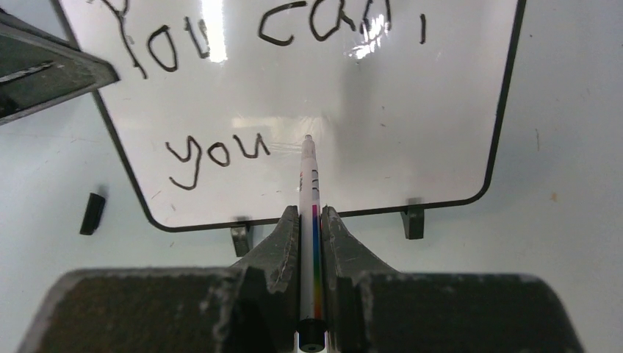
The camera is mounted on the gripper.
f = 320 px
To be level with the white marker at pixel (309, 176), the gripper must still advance 21 mm.
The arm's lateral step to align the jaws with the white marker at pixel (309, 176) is 2 mm to the left.
